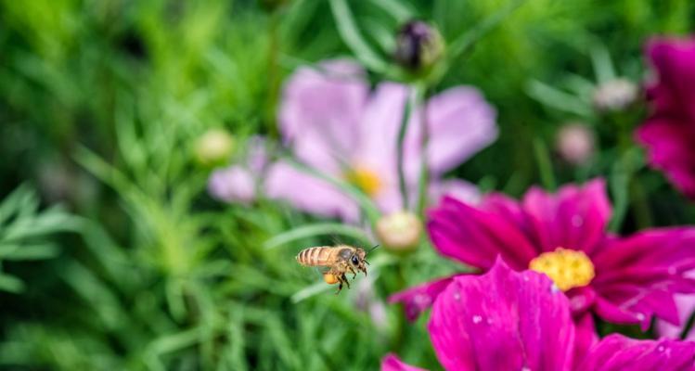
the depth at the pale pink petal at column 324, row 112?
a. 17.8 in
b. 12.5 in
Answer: a
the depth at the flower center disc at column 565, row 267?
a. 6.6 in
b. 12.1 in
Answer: b
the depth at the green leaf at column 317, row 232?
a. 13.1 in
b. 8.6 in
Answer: a
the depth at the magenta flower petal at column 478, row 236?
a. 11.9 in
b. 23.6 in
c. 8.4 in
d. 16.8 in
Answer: a
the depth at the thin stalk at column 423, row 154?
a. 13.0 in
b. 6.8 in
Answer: a
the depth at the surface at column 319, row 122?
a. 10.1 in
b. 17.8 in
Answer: b
